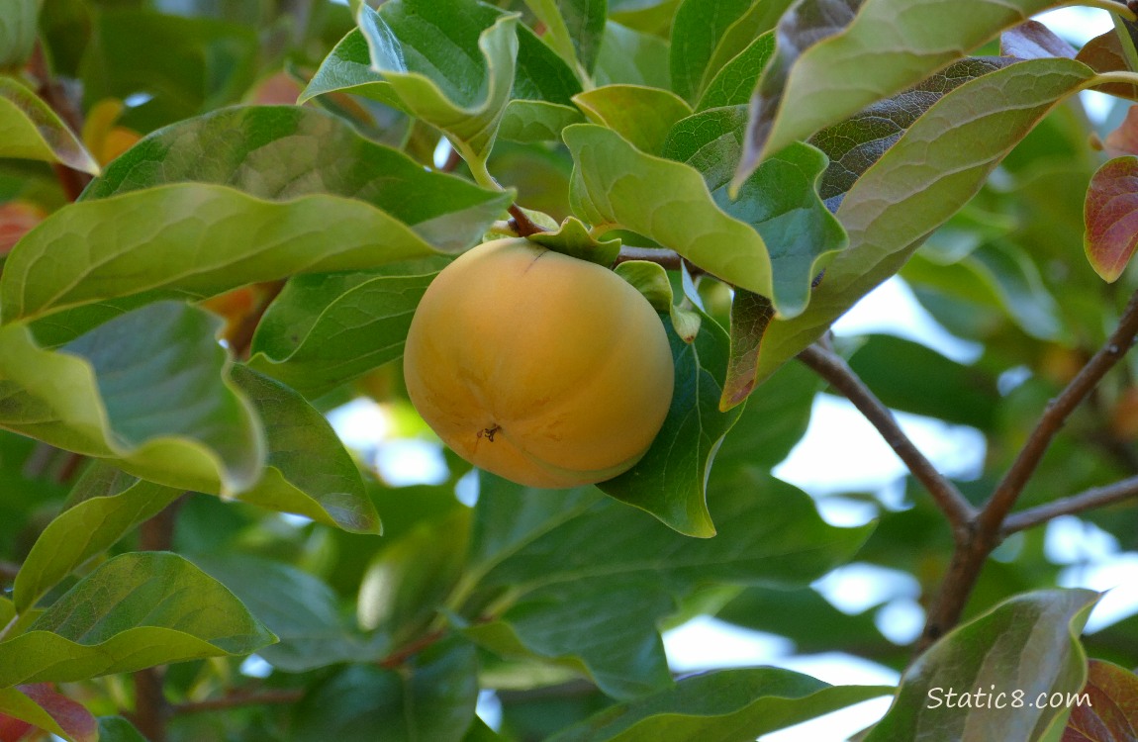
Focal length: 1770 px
- range to point <1028, 632>: 49.0 cm
- the green calyx leaf seen at <578, 242> ↔ the green leaf seen at <305, 167> distance: 7.4 cm
- real distance the sunlit leaf seen at <923, 187> to point <233, 628>: 22.0 cm
- the sunlit leaf seen at <923, 187> camera distance: 45.1 cm
- viewer distance to the green calyx leaf seen at <578, 242>: 46.5 cm
- the green leaf seen at <305, 167> distance from viewpoint: 43.9 cm
- point <782, 202> z-depth: 44.5 cm
